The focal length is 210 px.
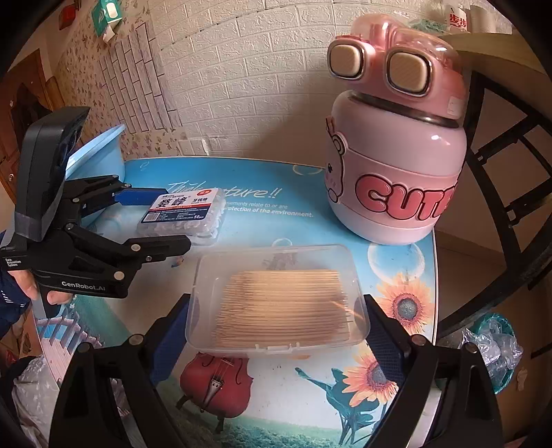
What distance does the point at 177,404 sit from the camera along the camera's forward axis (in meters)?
0.089

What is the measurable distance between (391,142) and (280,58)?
2.015ft

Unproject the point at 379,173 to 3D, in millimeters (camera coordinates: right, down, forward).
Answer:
(58, -36, 106)

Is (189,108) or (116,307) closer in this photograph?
(116,307)

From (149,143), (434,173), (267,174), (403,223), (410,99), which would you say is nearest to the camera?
(410,99)

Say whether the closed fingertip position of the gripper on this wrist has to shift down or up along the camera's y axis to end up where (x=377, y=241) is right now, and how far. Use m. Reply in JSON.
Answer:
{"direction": "up", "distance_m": 0.033}

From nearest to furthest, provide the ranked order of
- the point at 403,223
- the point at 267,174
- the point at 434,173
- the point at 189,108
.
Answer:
the point at 434,173, the point at 403,223, the point at 267,174, the point at 189,108

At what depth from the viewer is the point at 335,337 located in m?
0.089

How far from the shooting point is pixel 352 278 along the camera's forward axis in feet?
0.352

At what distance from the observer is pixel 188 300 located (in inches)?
3.97

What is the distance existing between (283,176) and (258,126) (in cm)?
58.0

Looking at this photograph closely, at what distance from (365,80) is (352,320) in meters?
0.123

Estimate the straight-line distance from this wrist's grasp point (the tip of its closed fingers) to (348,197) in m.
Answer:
0.079

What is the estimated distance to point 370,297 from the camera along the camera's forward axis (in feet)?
0.336

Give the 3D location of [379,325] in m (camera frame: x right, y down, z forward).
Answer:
(0.046, 0.040, 0.081)

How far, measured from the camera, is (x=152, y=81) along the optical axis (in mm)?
634

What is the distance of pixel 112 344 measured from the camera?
0.114 metres

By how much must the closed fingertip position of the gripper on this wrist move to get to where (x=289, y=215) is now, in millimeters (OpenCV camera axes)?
(10, -56, 57)

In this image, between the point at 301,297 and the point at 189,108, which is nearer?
the point at 301,297

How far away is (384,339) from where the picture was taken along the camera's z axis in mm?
75

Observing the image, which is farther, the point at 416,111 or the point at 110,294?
the point at 110,294

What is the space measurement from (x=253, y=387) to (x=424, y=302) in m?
0.125

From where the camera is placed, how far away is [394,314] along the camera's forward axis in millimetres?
116

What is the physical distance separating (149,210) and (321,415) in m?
0.216

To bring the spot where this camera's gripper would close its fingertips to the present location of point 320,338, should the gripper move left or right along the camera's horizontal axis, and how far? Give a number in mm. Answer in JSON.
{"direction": "right", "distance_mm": 19}

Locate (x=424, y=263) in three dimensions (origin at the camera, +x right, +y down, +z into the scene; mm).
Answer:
(116, 21, 136)

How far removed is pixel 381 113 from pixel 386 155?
0.024 metres
